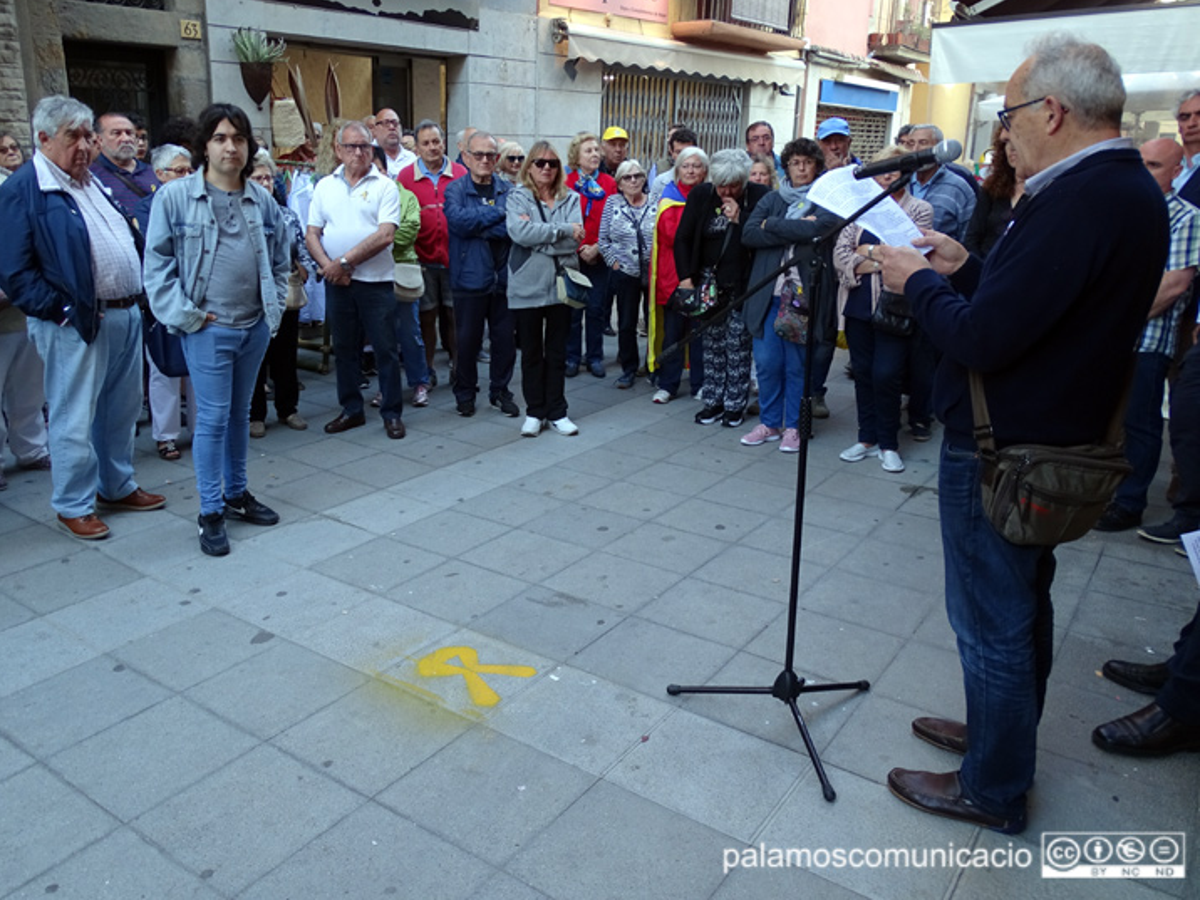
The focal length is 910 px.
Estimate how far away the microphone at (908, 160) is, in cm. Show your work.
Edge pixels: (853, 176), (961, 149)
True size across the line of sight: about 30.5 cm
Size in pixels = sqrt((961 - 853)^2 + (176 - 149)^2) = 111 px
Depth = focal length * true size / size in pixels = 910 * 30.5 / 111 = 250.0 cm
